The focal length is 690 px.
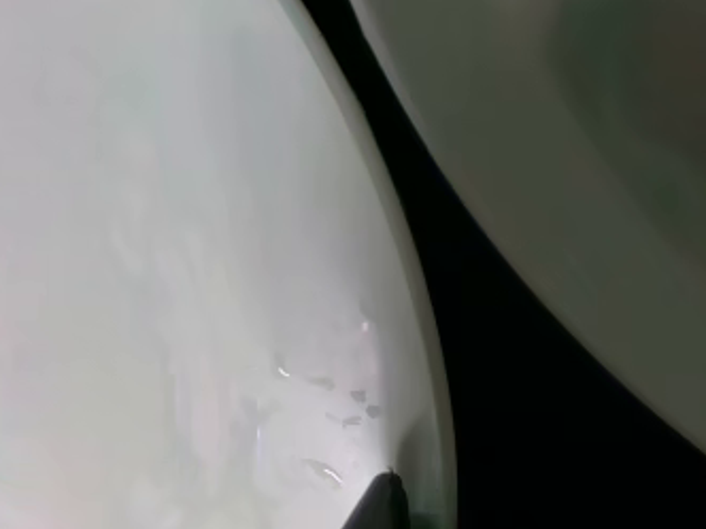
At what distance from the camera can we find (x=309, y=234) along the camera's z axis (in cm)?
9.0

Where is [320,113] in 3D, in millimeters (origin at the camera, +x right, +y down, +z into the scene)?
(-4, -18, 85)

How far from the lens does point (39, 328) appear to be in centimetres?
11.5

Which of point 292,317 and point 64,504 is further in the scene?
point 64,504

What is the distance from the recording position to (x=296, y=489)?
10.0cm

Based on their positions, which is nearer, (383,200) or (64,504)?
(383,200)

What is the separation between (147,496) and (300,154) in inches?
2.51

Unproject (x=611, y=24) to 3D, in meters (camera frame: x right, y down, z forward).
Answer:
(0.027, -0.025, 0.070)

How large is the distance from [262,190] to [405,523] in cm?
4.5

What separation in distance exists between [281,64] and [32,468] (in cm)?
8.5

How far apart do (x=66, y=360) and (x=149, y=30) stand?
5.4 cm

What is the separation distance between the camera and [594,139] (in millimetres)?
75

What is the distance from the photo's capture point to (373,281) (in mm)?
87

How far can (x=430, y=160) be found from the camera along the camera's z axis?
0.275 feet

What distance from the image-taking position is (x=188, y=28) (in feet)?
0.296

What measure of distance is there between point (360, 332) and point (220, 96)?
0.035 m

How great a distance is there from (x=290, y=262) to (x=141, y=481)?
4.9cm

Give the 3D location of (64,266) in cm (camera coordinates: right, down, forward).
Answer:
(-4.3, 0.0, 10.9)

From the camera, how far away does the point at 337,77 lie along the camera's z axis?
8.4 centimetres

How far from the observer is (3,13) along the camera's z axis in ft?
0.335
